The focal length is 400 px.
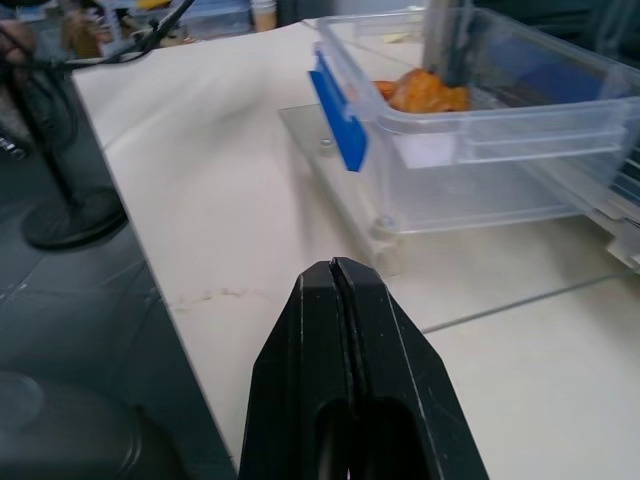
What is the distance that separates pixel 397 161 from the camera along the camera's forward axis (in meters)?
0.19

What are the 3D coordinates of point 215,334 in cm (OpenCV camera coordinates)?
(-5.3, 5.1, 20.8)

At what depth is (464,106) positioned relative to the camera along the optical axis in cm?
30.8

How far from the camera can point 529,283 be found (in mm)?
217

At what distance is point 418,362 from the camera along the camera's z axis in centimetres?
6.2

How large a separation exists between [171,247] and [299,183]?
108mm

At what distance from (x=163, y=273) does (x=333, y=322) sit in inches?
7.97

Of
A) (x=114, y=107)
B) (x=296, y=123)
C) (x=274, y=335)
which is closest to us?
(x=274, y=335)

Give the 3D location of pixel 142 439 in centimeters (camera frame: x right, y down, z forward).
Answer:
(-16.3, 19.1, 36.8)

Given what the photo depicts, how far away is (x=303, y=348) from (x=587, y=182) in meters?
0.22

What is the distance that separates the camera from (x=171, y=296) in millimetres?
229

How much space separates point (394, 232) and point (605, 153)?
0.11m

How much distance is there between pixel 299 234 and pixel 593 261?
0.579 ft

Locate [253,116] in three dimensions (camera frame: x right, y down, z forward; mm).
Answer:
(-65, -128, 418)

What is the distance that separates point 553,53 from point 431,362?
0.28 m

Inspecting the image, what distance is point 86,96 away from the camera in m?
0.48

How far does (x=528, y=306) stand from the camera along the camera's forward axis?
20.5 centimetres

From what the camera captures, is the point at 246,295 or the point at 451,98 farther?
the point at 451,98

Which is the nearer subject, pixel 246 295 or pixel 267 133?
pixel 246 295

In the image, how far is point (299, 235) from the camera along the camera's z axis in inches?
10.39

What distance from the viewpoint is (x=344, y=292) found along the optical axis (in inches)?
2.97

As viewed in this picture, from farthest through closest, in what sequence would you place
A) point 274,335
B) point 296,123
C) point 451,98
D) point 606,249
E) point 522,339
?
point 296,123 → point 451,98 → point 606,249 → point 522,339 → point 274,335
